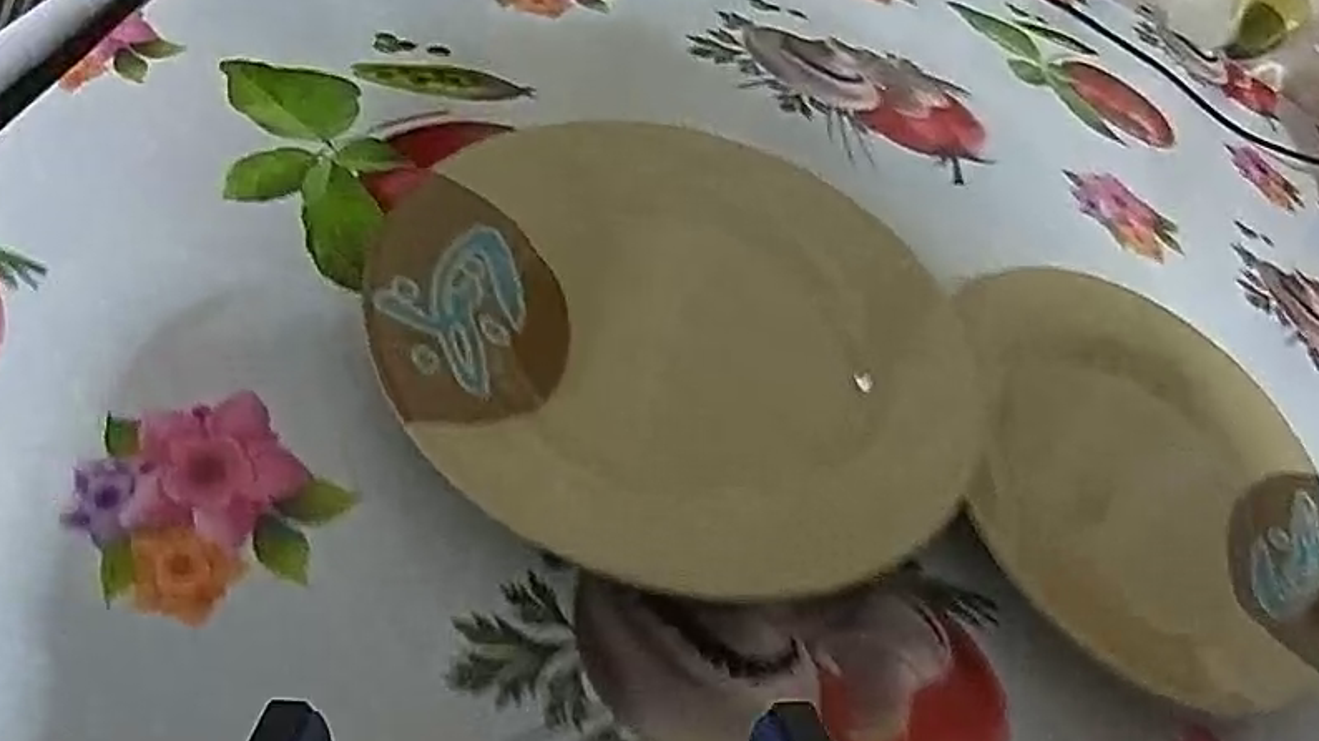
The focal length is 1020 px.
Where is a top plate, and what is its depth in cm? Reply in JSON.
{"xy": [652, 348], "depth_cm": 24.0}
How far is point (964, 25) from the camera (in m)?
0.43
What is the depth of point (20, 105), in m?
0.30
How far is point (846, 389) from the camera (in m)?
0.24
